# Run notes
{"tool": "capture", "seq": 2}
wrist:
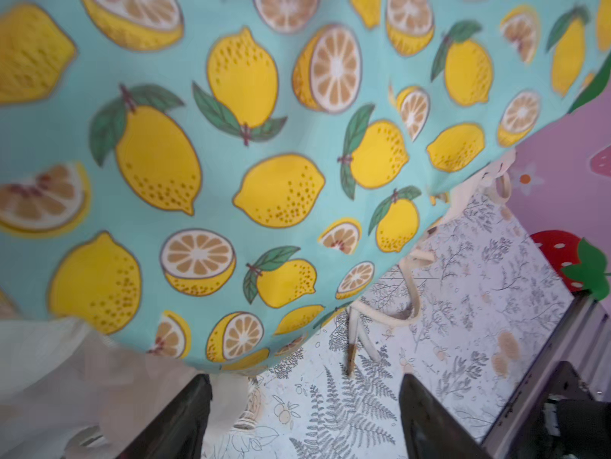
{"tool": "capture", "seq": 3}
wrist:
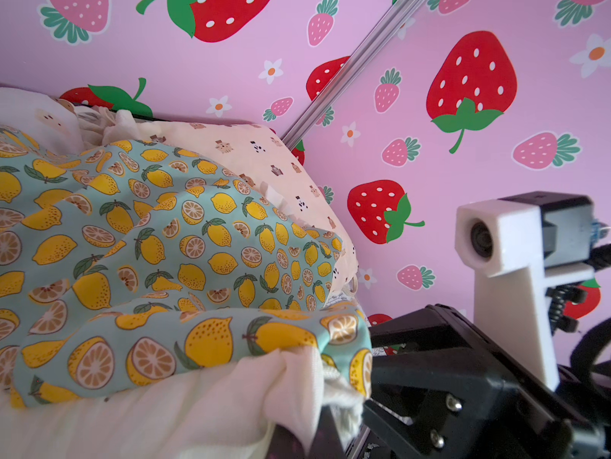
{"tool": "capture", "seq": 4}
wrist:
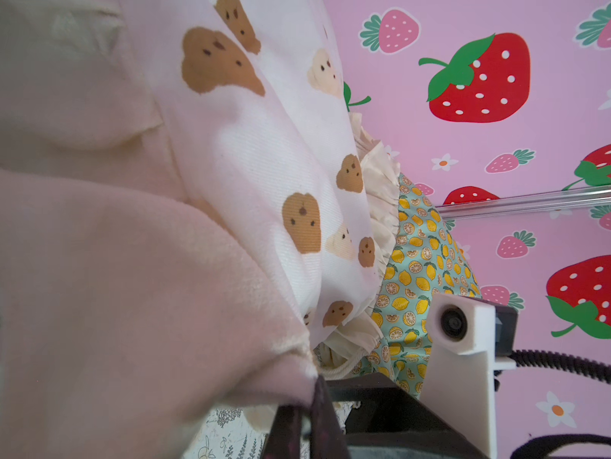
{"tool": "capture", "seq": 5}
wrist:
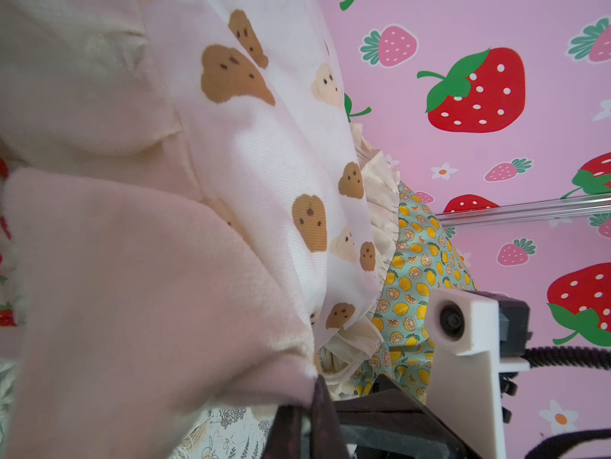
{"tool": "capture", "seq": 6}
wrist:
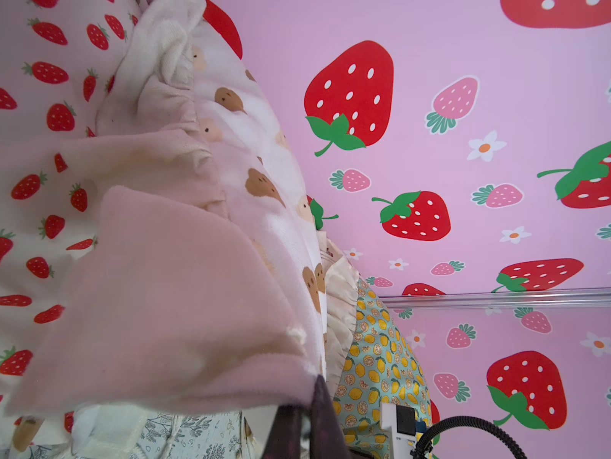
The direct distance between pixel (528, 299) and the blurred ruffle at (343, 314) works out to 65cm.
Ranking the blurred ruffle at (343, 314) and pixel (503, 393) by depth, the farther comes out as pixel (503, 393).
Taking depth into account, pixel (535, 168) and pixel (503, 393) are 56cm apart.
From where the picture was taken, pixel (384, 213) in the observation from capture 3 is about 70cm away.
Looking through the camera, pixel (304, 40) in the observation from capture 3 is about 56cm away.
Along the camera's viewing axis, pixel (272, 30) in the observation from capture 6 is 43cm out.
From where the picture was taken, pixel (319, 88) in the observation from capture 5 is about 28cm away.
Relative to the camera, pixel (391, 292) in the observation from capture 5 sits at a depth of 40cm.
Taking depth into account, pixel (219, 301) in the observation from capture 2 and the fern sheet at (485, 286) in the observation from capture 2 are 42cm apart.
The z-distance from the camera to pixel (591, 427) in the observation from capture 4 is 49cm.
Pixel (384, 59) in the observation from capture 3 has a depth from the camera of 65cm.
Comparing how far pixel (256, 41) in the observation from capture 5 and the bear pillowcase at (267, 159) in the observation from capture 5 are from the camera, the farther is pixel (256, 41) in the observation from capture 5.
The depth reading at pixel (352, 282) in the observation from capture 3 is 72cm.
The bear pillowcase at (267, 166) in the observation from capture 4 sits 16cm from the camera.
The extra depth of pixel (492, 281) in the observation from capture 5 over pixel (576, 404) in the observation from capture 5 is 17cm.
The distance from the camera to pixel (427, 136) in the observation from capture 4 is 60cm.
